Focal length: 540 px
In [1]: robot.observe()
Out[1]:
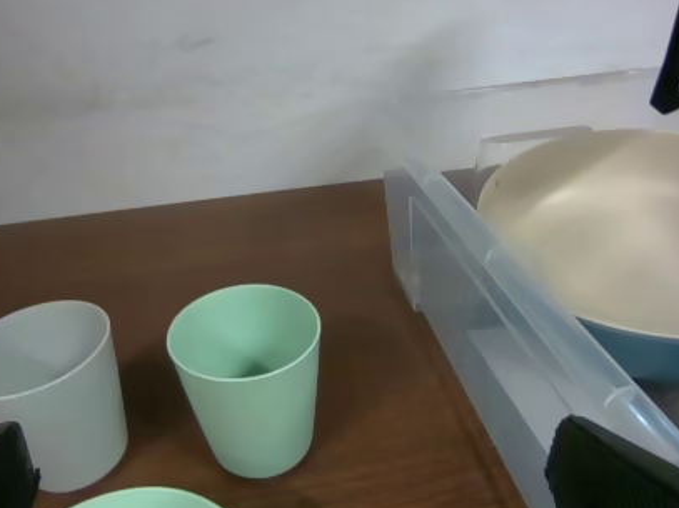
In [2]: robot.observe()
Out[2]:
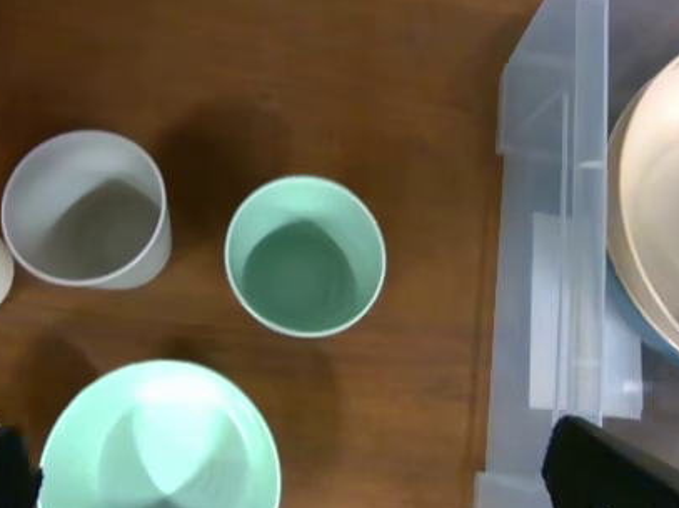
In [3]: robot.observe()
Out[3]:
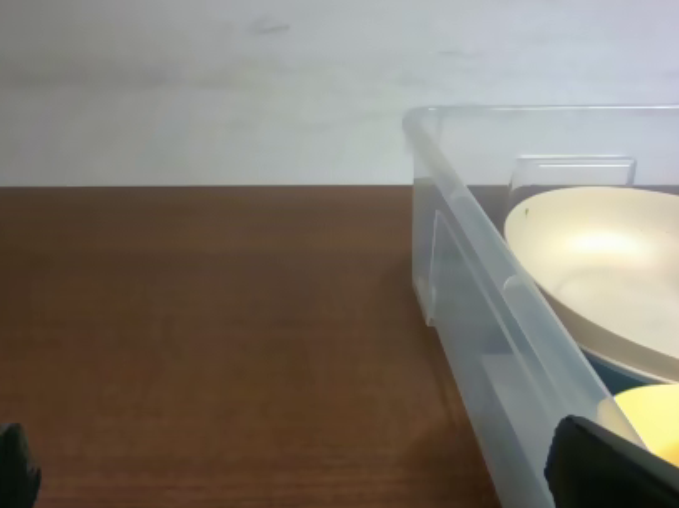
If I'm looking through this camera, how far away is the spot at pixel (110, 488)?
About 27.4 cm from the camera.
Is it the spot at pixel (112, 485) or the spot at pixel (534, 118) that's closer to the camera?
The spot at pixel (112, 485), I think.
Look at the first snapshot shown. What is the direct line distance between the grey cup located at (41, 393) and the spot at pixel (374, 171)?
Estimated: 47.2 cm.
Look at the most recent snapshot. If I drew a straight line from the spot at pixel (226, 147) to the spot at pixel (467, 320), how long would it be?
It comes to 39.0 cm.
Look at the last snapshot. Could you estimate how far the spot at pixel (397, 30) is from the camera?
55.9 cm from the camera.
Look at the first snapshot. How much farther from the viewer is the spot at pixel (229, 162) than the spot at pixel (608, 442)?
It's 52.3 cm farther away.
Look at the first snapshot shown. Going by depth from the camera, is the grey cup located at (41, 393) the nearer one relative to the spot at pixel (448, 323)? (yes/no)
yes
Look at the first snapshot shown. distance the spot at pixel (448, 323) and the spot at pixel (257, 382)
14.6 cm or so.
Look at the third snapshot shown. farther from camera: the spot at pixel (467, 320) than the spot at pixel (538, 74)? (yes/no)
no
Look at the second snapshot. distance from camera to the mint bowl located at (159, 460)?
Looks like 30.5 cm.
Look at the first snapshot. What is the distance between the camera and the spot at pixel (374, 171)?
I'd estimate 64.1 cm.
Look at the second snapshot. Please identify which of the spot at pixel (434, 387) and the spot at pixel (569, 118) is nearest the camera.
Closer: the spot at pixel (569, 118)
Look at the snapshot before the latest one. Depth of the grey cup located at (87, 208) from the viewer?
Estimated at 31.2 cm.
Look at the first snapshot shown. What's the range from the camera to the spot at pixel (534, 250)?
Depth: 41.1 cm.
